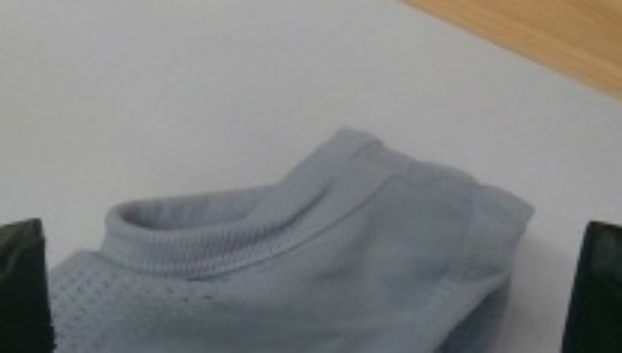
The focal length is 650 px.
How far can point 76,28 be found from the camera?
28.1 cm

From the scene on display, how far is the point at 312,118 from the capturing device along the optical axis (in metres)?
0.246

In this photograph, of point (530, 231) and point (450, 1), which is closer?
point (530, 231)

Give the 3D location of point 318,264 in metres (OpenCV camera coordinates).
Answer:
(0.002, 0.026, 0.190)

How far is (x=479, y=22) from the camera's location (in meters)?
0.304

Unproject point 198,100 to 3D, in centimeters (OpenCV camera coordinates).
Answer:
(-4.4, -3.0, 25.3)

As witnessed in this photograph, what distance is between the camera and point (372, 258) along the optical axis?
0.631 feet

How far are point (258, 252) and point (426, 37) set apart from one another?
0.126 meters

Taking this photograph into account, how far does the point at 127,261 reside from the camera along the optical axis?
0.624 feet

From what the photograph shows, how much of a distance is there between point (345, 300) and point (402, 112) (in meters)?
0.087

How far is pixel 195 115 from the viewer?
0.249 metres

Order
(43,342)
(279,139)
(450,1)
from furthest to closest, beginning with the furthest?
(450,1)
(279,139)
(43,342)

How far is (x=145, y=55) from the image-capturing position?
27.0cm

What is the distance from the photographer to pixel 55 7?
29.0 cm

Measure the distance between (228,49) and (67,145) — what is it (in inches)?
3.01

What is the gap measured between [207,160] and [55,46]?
3.82 inches

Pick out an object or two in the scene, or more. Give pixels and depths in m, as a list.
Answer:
- collar (222,234): 0.192 m

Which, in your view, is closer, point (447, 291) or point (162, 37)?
point (447, 291)
